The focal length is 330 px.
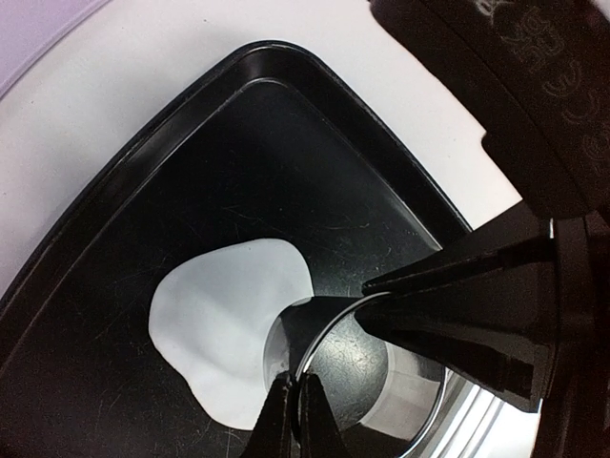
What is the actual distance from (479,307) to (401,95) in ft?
0.672

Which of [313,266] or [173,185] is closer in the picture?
[173,185]

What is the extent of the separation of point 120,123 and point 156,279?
9.1cm

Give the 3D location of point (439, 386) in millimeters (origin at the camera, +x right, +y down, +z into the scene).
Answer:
(60, 68, 115)

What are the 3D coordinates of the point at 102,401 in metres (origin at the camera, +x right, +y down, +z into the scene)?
(-0.109, 0.101, 0.143)

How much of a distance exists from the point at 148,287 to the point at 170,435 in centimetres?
9.0

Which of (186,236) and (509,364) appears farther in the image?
(186,236)

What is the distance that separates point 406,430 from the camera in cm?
11.2

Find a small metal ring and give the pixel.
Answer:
(329, 329)

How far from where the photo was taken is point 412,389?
0.121 m

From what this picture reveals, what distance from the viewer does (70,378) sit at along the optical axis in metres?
0.137

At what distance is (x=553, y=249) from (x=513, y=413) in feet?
1.007

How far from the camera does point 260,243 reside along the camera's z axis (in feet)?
0.591

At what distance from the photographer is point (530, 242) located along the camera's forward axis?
0.238 feet

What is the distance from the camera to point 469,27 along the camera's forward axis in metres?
0.030

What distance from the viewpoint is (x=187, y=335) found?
0.524 ft

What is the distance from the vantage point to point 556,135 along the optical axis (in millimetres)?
33

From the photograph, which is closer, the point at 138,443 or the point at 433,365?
the point at 433,365
